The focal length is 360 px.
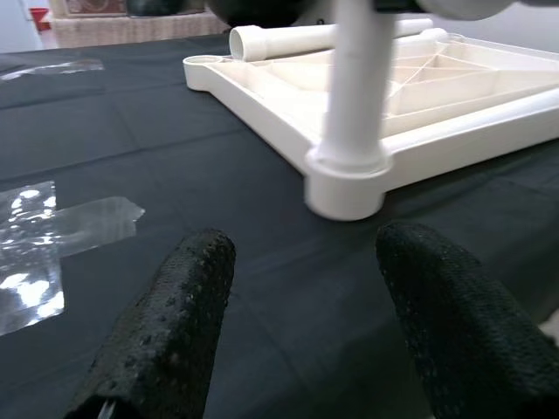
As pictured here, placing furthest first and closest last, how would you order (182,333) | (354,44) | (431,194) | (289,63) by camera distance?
(289,63) > (431,194) > (354,44) > (182,333)

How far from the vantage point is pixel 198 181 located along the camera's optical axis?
0.285 meters

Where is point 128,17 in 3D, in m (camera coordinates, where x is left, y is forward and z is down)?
(0.448, 1.034, -0.564)

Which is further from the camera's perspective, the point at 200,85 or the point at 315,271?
the point at 200,85

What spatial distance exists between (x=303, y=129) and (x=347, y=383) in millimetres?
194

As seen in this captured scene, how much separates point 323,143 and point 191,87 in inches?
11.81

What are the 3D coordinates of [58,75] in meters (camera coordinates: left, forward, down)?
(0.339, 0.538, -0.204)

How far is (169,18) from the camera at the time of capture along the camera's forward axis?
1072 mm

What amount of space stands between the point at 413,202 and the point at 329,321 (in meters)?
0.129

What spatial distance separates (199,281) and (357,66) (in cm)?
17.0

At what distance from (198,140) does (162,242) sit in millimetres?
150

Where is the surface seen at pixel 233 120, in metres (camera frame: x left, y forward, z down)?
(0.053, 0.388, -0.097)

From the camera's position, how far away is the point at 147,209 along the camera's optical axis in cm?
25.1

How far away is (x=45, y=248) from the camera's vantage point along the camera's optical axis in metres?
0.218

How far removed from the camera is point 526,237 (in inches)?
9.47

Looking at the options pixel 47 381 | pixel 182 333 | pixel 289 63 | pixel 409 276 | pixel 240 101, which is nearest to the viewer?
pixel 182 333

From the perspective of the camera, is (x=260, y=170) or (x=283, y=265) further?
(x=260, y=170)

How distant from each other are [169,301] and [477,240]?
0.750 ft

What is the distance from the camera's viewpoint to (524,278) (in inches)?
8.69

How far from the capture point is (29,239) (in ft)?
0.733

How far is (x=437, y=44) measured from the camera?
21.93 inches

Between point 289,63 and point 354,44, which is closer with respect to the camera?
point 354,44

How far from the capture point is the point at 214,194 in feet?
0.883
